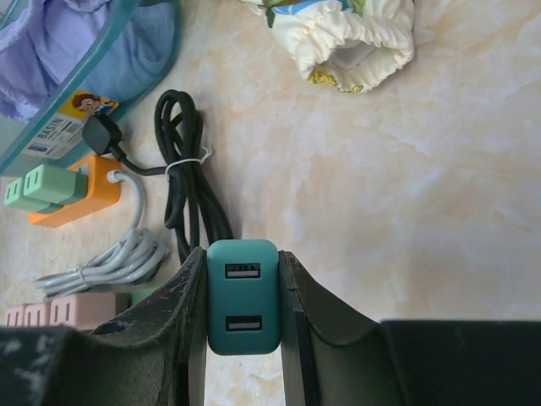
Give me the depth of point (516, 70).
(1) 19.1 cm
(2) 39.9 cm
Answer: (1) 19.1 cm
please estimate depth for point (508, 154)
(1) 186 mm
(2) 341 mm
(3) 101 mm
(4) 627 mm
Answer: (1) 186 mm
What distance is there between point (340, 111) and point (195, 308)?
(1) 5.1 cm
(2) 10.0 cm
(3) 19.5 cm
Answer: (3) 19.5 cm
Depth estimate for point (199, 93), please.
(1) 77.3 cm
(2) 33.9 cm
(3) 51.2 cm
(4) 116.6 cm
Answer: (2) 33.9 cm
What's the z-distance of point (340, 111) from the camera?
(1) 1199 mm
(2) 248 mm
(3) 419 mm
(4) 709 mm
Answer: (2) 248 mm
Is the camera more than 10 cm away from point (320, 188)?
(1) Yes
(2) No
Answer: (1) Yes
